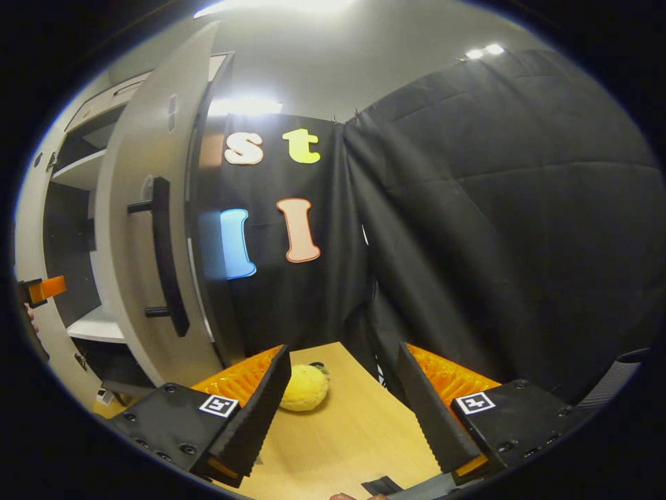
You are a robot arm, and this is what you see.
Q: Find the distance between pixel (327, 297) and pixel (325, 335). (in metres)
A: 0.209 m
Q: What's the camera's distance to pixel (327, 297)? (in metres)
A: 0.998 m
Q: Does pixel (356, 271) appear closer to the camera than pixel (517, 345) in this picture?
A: No
